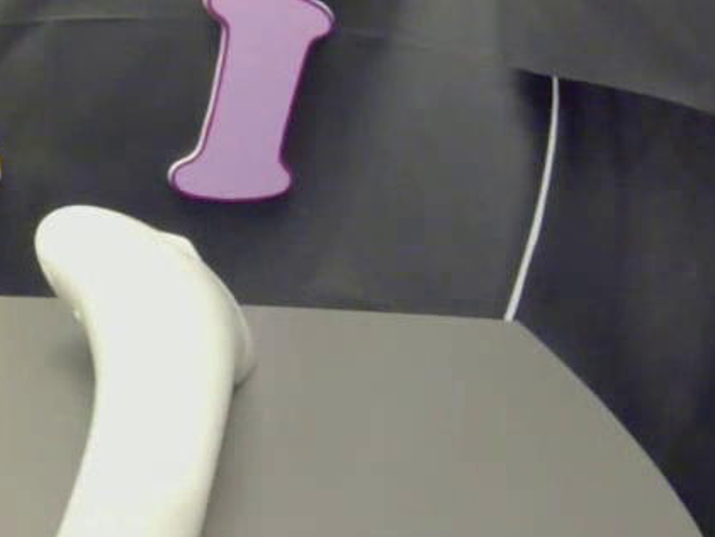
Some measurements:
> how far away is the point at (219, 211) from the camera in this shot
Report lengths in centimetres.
In this image, the depth of the point at (219, 211) is roughly 65.4 centimeters.
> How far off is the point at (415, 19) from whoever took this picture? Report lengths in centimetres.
The distance between the lens and the point at (415, 19) is 61.0 centimeters.
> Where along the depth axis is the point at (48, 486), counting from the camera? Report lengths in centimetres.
The point at (48, 486) appears at a camera distance of 14.8 centimeters.
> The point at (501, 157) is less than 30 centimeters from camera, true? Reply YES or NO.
NO
